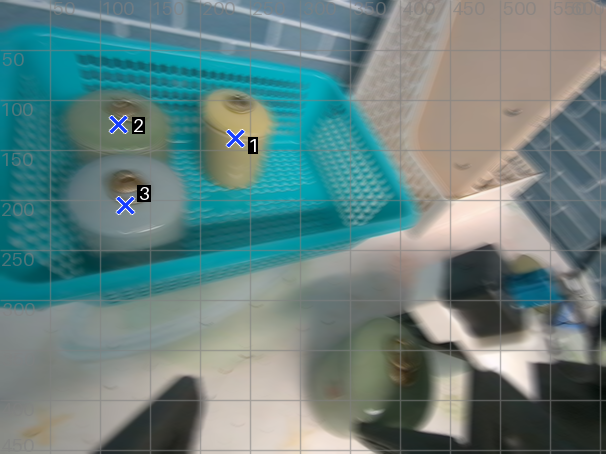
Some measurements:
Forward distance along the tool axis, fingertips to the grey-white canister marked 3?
0.135 m

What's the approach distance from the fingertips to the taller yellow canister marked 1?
0.256 m

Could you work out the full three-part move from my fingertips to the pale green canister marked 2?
left by 0.193 m, up by 0.038 m, forward by 0.199 m

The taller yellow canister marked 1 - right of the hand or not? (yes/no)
no

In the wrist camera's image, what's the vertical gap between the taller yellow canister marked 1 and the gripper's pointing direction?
up by 0.013 m

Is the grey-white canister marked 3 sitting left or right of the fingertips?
left

